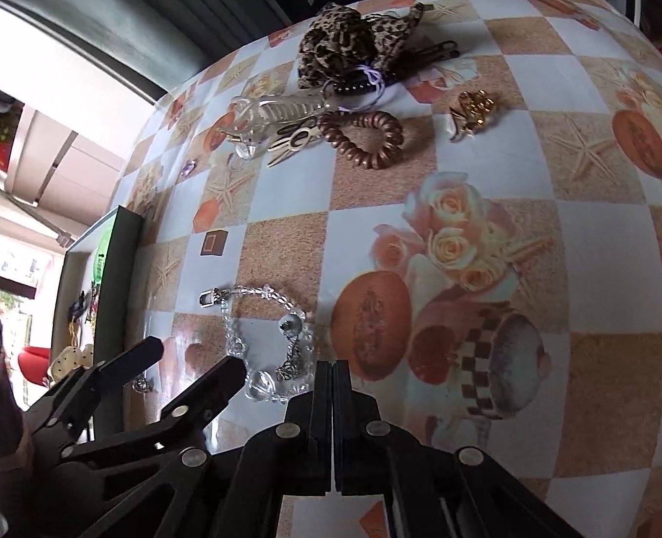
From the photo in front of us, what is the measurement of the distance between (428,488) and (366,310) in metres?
0.098

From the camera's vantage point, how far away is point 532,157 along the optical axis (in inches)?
4.97

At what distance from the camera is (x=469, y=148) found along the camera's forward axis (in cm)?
14.4

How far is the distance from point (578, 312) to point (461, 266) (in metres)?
0.061

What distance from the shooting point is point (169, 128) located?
1.119ft

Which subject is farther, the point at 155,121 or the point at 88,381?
the point at 155,121

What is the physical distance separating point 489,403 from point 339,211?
4.94 inches

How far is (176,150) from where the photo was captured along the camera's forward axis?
0.301 meters

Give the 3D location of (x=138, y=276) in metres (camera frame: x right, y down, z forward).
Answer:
(-0.192, 0.003, 0.256)

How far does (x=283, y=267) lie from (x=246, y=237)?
4.2cm

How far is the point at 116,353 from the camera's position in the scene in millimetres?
229

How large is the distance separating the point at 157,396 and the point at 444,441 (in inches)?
8.27

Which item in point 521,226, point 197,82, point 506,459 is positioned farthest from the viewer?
point 197,82

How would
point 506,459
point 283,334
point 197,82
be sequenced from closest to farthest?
1. point 506,459
2. point 283,334
3. point 197,82

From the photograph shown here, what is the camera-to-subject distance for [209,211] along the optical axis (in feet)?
0.742

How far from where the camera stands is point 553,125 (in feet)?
0.405

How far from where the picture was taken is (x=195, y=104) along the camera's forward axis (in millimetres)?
329

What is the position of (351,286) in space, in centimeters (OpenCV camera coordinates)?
(1.0, 0.9, 15.1)

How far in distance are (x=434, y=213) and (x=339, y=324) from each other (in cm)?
7.3

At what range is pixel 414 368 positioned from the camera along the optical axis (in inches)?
4.93

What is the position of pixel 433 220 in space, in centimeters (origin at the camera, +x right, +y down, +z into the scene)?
(5.1, -2.5, 14.3)

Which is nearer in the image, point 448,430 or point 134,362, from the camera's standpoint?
point 448,430

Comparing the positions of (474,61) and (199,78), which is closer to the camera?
(474,61)
